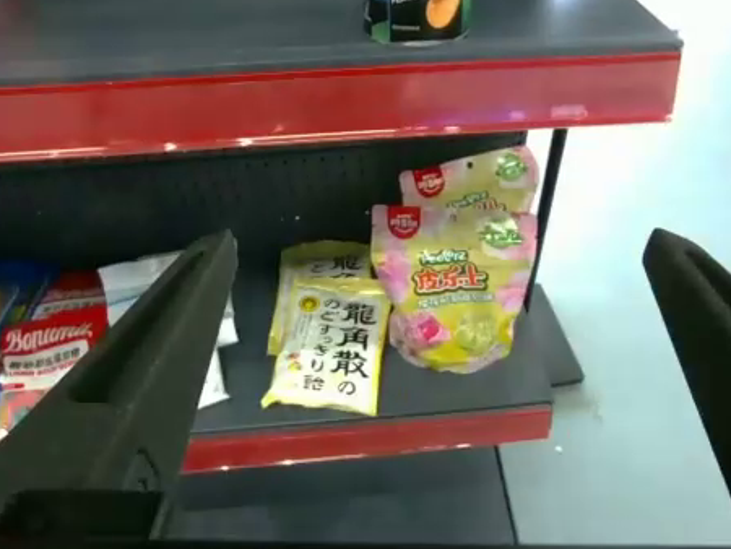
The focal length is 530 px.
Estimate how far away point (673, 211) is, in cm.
158.2
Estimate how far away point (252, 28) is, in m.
0.335
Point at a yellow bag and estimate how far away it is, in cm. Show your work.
Pixel: (333, 340)
Edge pixels: (284, 339), (381, 351)
Size in the image = sqrt((381 - 284)**2 + (351 - 339)**2) = 98 px
Real size ~ 11.7 cm
Distance from the camera = focal length * real size / size in the image = 530 * 11.7 / 98 = 63.3 cm
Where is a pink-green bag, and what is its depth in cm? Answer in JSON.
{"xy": [465, 267], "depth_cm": 55.7}
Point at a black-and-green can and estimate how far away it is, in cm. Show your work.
Pixel: (418, 4)
Edge pixels: (366, 8), (468, 8)
Size in the image = 468 - 366 = 102 px
Real size ~ 5.7 cm
Distance from the camera = focal length * real size / size in the image = 530 * 5.7 / 102 = 29.6 cm
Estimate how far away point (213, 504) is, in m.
0.931
